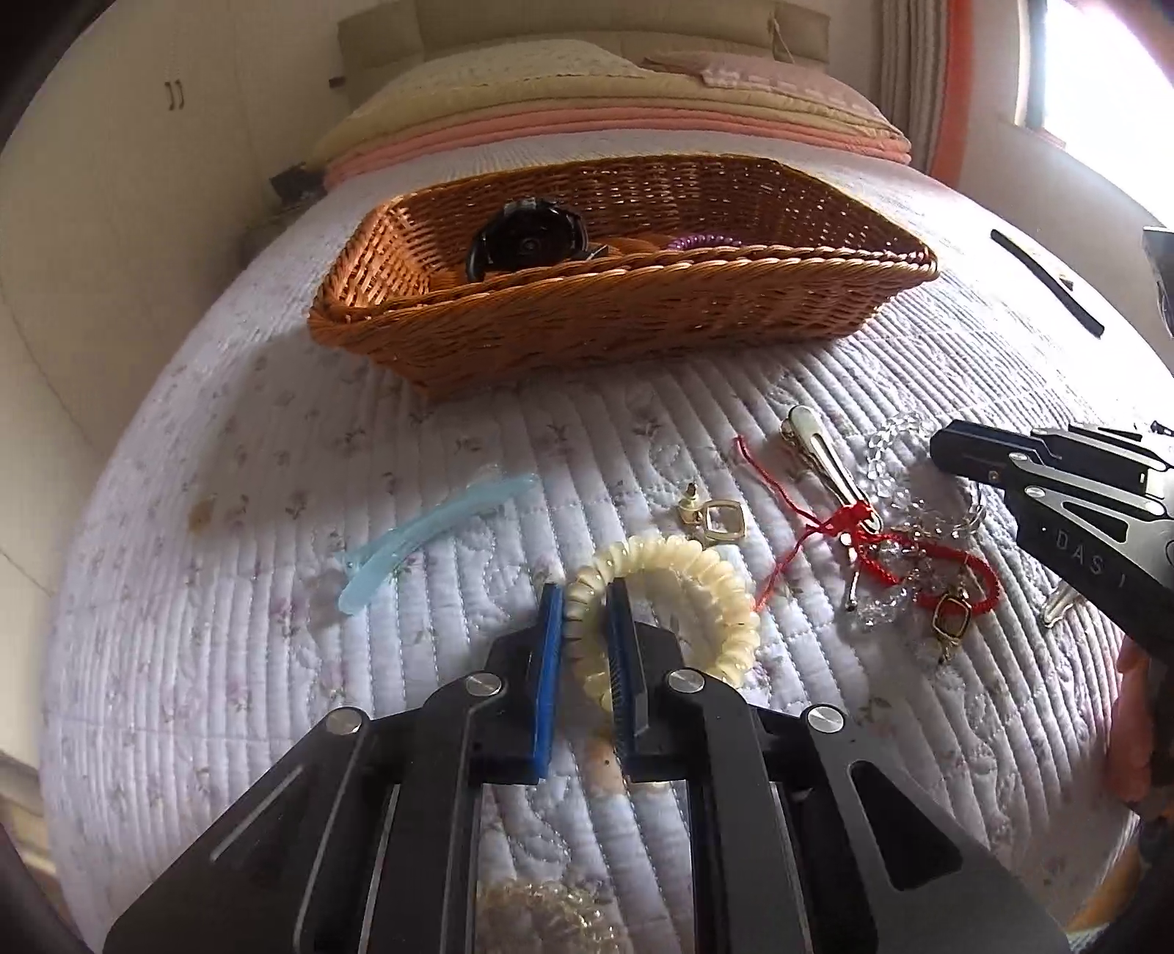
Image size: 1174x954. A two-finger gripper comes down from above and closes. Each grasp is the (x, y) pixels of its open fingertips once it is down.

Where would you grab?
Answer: [[789, 470], [847, 451]]

